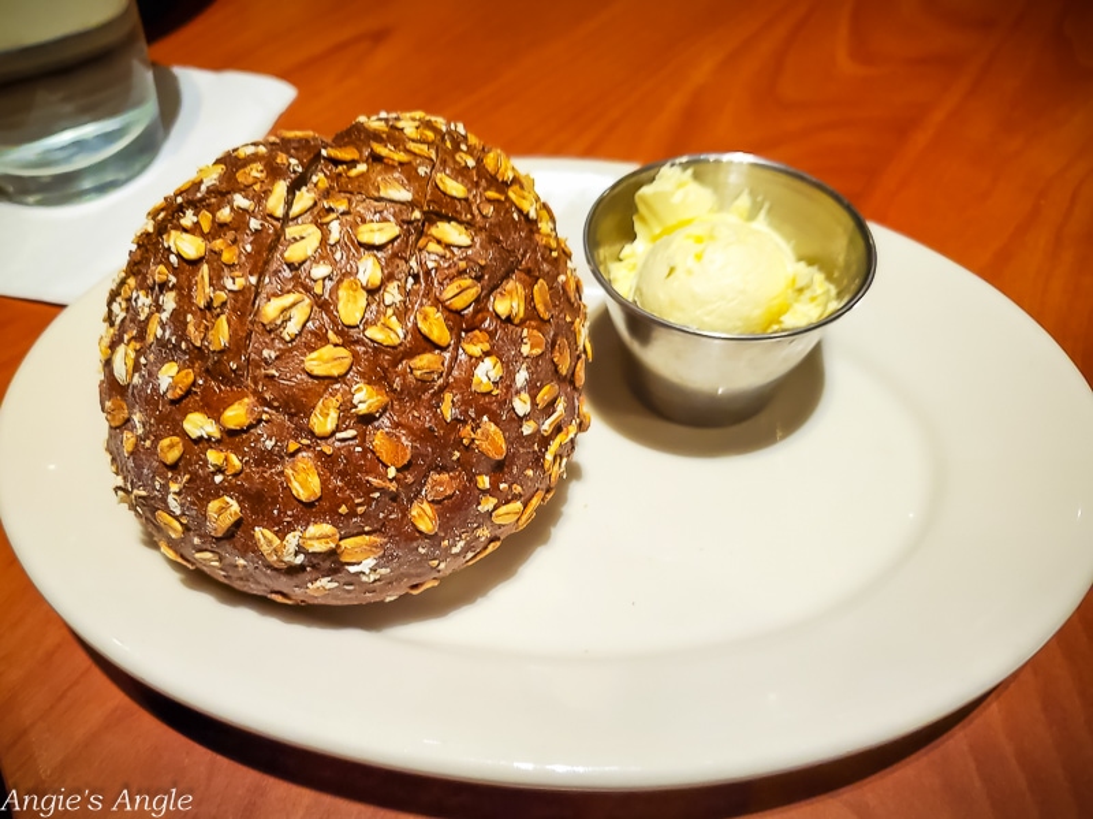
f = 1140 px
- Could you tell me the width of the round bread loaf? Report lengths in centimeters.
- The round bread loaf is roughly 9.3 cm across.
- Depth-wise, the butter scoop or the round bread loaf: which comes first?
- The butter scoop and the round bread loaf differ in depth, and the closer of them is the round bread loaf.
- Compute the real length of the butter scoop. Report lengths in centimeters.
- Taking its longest dimension, the butter scoop measures about 5.0 cm.
- Roughly how long would you say the metal cup rim is? Report lengths in centimeters.
- Tip to tip, the metal cup rim measures about 6.9 cm.
- Distance of the butter scoop at (715, 263) relative to the metal cup rim at (754, 162)? Report lengths in centimeters.
- The Euclidean distance from the metal cup rim at (754, 162) to the butter scoop at (715, 263) measures 4.0 cm.
